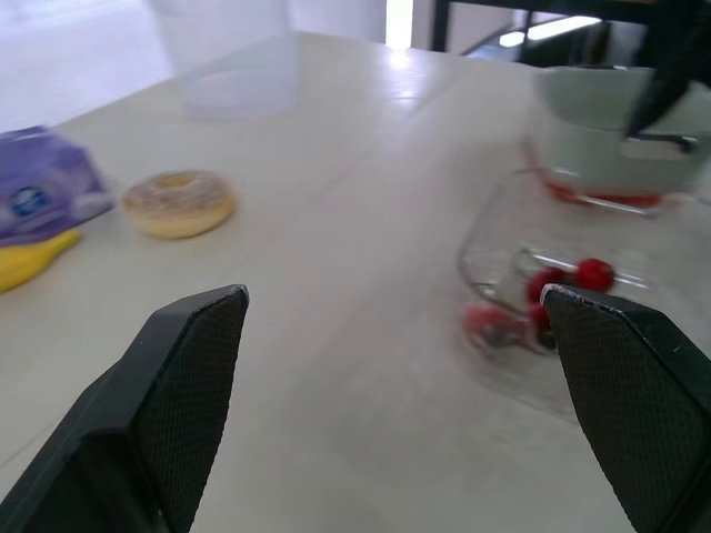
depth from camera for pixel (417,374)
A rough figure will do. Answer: 263 mm
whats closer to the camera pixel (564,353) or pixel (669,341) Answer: pixel (669,341)
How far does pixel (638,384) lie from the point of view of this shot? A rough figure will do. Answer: 69 mm
